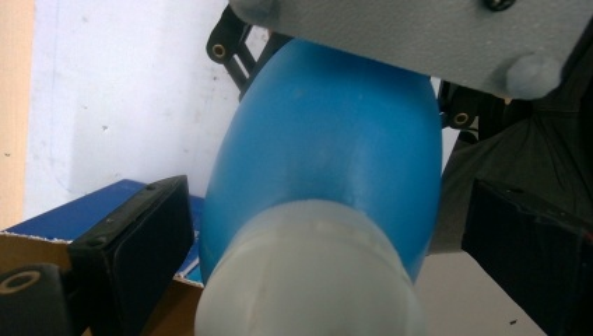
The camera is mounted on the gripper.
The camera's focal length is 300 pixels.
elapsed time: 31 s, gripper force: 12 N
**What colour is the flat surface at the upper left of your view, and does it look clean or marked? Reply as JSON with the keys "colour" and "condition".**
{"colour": "white", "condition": "marked"}

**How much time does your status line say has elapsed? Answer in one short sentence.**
The status line says 31 seconds have elapsed.

**What's the depth to the bottle at x=329, y=140? Give it in centimeters.**
7.4 centimeters.

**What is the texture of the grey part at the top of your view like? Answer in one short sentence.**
It has a matte, slightly grainy texture.

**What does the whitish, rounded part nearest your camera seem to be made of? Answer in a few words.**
Translucent or frosted plastic

